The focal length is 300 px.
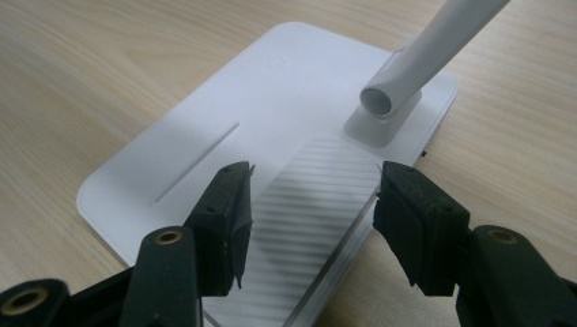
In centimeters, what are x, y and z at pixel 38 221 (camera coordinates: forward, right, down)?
(14.5, -12.3, 2.8)

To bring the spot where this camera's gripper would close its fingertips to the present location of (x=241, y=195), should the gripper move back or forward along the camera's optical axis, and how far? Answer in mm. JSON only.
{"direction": "back", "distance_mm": 28}

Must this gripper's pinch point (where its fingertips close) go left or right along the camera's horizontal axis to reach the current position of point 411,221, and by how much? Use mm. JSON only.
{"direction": "right", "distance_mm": 23}

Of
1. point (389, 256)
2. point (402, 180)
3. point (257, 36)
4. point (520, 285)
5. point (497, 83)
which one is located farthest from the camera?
point (257, 36)

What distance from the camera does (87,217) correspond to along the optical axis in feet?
0.434

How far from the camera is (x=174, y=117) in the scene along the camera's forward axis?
0.525ft

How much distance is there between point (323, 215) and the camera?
118 millimetres

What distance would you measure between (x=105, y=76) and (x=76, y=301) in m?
0.185

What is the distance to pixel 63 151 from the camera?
167mm

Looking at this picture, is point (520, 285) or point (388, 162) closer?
point (520, 285)

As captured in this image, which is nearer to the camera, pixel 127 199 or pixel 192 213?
pixel 192 213

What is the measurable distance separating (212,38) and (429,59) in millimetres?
167

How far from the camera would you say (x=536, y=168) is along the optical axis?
0.485 ft

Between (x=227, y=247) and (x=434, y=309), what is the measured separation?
0.310 ft

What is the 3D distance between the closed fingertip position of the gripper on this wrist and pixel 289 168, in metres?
0.021

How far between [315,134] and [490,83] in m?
0.121

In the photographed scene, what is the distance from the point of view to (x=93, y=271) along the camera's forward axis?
13.1 cm

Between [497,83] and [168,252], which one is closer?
[168,252]

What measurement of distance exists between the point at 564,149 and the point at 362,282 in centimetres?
13.0

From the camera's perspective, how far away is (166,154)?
0.147 meters

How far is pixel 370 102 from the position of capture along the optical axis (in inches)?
4.94

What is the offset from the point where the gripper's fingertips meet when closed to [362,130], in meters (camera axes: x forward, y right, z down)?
(0.025, 0.026, -0.024)

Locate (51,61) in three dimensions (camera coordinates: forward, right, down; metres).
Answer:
(0.211, -0.170, -0.074)

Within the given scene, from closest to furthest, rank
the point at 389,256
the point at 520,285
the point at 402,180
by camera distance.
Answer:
the point at 520,285 < the point at 402,180 < the point at 389,256

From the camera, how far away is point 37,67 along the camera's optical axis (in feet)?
0.683

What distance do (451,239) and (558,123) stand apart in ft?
0.495

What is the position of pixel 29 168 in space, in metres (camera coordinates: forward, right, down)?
(0.162, -0.143, 0.002)
